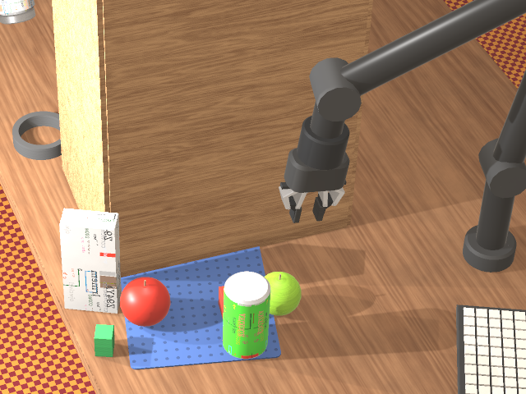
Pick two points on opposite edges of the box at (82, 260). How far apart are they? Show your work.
Physical size ≈ 8.4 cm
Edge pixels: (62, 261), (119, 260)
Apparent size = √((119 - 62)² + (261 - 260)²) = 57 px
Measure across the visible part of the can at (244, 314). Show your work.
Physical size ≈ 6.4 cm
Edge pixels: (224, 314), (269, 315)
Apparent size = √((269 - 224)² + (315 - 314)²) = 45 px
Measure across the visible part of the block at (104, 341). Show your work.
Physical size ≈ 4.6 cm
Edge pixels: (104, 325), (104, 356)
Apparent size = 356 - 325 = 31 px
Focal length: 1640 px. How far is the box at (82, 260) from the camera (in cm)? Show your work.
Depth = focal length × physical size / apparent size = 1640 × 8.4 / 57 = 241.7 cm
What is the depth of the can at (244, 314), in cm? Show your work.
Depth = focal length × physical size / apparent size = 1640 × 6.4 / 45 = 233.2 cm
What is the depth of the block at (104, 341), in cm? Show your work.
Depth = focal length × physical size / apparent size = 1640 × 4.6 / 31 = 243.4 cm
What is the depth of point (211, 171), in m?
2.416
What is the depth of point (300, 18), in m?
2.280
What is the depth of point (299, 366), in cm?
238.4
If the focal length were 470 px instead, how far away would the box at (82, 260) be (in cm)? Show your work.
Depth = focal length × physical size / apparent size = 470 × 8.4 / 57 = 69.3 cm
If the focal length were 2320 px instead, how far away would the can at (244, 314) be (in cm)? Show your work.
Depth = focal length × physical size / apparent size = 2320 × 6.4 / 45 = 330.0 cm
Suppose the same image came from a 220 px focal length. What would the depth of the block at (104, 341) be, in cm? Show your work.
Depth = focal length × physical size / apparent size = 220 × 4.6 / 31 = 32.6 cm
